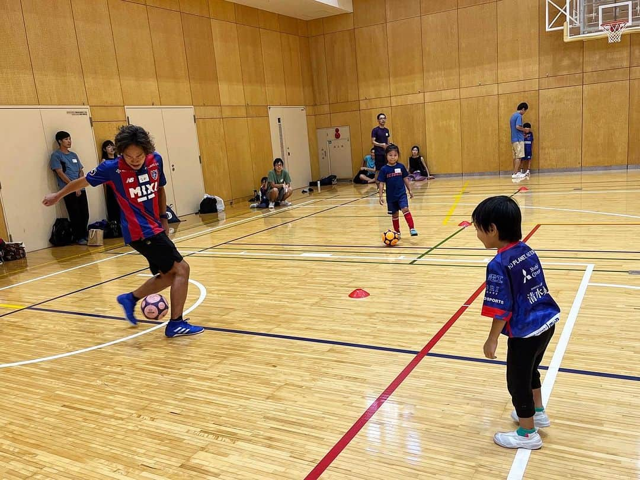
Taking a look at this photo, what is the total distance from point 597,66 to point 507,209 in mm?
14269

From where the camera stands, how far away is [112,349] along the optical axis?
456 cm

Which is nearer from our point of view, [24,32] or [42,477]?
[42,477]

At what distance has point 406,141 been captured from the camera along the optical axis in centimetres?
1719

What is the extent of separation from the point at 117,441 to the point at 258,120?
45.9ft

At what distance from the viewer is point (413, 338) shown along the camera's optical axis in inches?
163

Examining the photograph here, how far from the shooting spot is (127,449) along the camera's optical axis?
295 cm

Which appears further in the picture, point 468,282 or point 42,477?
point 468,282

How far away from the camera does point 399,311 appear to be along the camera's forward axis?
4.82 meters

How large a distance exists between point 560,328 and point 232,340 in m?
2.71

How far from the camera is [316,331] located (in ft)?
14.8

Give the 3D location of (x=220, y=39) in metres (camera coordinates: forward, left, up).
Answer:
(14.74, 2.85, 5.75)

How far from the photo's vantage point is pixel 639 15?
12969 millimetres

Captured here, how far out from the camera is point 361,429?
292cm

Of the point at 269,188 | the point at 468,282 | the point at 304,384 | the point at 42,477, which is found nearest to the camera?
the point at 42,477

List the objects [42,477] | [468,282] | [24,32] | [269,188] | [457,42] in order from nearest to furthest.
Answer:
[42,477], [468,282], [24,32], [269,188], [457,42]

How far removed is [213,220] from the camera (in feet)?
40.2

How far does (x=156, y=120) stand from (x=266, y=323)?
954cm

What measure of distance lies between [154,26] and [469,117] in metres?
9.48

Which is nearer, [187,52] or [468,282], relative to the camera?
[468,282]

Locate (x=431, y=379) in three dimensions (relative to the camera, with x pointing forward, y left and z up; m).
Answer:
(3.43, -0.74, -0.93)

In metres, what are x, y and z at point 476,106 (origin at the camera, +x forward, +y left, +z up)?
(15.86, -4.84, 4.12)

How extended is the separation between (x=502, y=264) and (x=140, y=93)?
11.9 metres
